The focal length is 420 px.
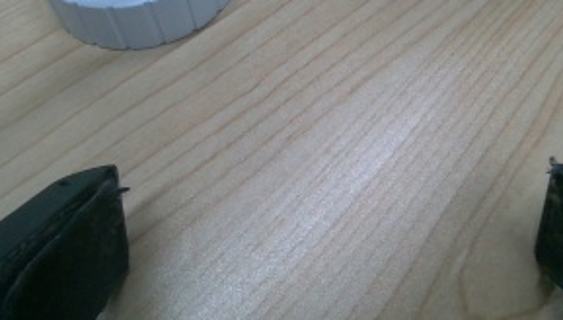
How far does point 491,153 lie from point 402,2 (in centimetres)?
5.4

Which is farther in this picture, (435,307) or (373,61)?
(373,61)

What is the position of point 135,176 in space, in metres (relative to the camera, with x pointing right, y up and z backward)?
(-0.036, -0.004, -0.105)

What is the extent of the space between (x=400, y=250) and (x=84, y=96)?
0.091 meters

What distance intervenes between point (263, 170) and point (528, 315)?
0.066 metres

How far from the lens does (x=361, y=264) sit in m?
0.094

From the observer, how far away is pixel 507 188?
10.1 cm

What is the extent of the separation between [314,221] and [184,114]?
0.147 feet

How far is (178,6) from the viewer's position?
0.115 m

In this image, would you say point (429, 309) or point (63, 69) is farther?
point (63, 69)

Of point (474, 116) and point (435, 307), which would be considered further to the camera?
point (474, 116)

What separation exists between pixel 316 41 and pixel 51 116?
7.6 cm

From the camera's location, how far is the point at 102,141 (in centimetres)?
11.0

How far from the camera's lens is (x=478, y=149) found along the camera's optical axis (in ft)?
0.348

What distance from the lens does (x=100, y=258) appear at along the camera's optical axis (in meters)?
0.075

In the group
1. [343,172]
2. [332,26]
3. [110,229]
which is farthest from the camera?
[332,26]

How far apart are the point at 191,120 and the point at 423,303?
0.071 metres

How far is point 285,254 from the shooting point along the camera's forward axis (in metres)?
0.096

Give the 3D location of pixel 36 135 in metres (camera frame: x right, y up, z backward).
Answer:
(-0.064, 0.006, -0.111)

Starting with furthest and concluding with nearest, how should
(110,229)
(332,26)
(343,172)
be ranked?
(332,26) → (343,172) → (110,229)

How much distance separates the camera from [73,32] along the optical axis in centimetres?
12.3

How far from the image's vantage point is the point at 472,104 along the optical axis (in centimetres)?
11.2

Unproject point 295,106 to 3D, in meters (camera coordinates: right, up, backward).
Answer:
(0.004, 0.014, -0.113)
